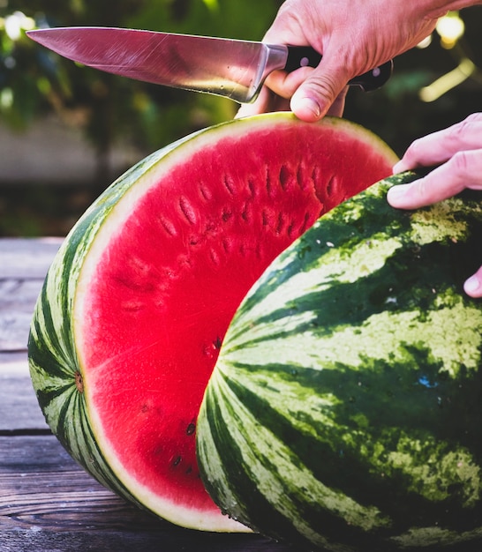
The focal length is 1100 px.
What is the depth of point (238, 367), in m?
0.706
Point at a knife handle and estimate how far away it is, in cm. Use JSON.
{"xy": [315, 58], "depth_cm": 93.5}
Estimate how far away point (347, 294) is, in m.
0.696
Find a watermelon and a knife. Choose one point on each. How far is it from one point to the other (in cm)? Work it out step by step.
Watermelon: at (176, 294), depth ≈ 78.2 cm
Knife: at (188, 58), depth ≈ 88.4 cm
Offset in the image plane ≈ 18.7 cm
Depth offset = 88.4 − 78.2 = 10.2 cm
Distance = √(offset in the image plane² + depth offset²) = √(18.7² + 10.2²) = 21.3 cm
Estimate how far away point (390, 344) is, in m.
0.684
